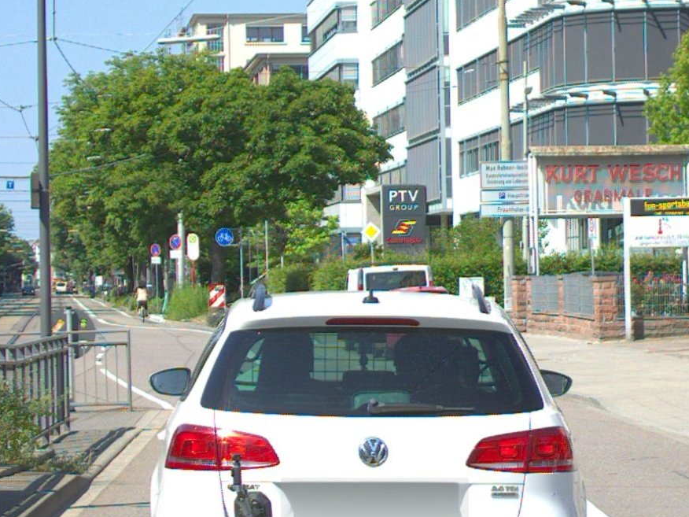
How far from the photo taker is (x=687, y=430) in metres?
25.8

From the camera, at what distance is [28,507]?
15657 millimetres

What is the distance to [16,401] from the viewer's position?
790 inches

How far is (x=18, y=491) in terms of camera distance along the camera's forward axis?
16.8 m

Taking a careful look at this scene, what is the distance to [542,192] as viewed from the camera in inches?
2927

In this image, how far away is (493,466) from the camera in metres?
9.59

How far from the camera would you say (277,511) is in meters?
9.60

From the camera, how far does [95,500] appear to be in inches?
690

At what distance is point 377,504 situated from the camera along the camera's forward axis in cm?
967
